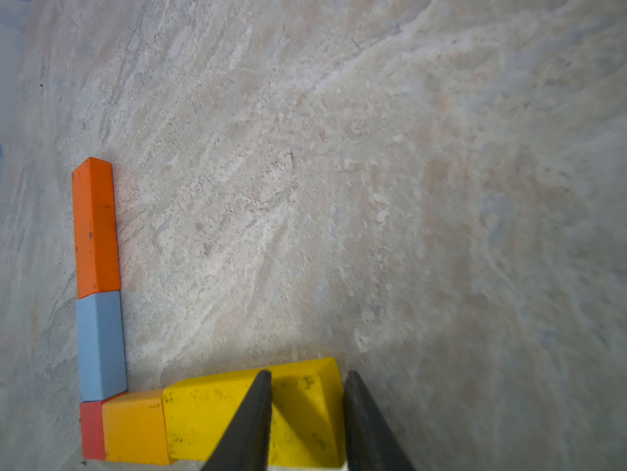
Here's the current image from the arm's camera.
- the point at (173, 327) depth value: 0.149 meters
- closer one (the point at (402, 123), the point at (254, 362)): The point at (402, 123)
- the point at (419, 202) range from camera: 0.092 meters
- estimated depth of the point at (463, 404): 0.082 meters
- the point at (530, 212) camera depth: 0.077 meters
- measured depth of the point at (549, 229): 0.075 meters
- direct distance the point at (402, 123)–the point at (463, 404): 0.089 meters
